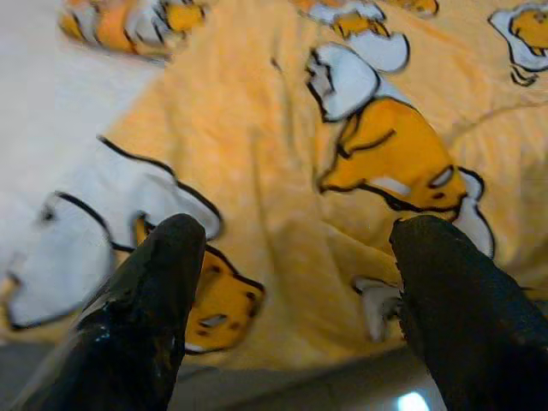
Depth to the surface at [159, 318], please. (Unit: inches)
2.6 inches
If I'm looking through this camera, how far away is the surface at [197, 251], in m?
0.101 metres
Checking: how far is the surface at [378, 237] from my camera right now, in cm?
37.9 centimetres
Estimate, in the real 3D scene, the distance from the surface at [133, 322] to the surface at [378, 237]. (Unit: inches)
13.6 inches
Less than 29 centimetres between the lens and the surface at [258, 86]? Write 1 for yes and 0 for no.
0
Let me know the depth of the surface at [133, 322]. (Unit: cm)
6.1 centimetres
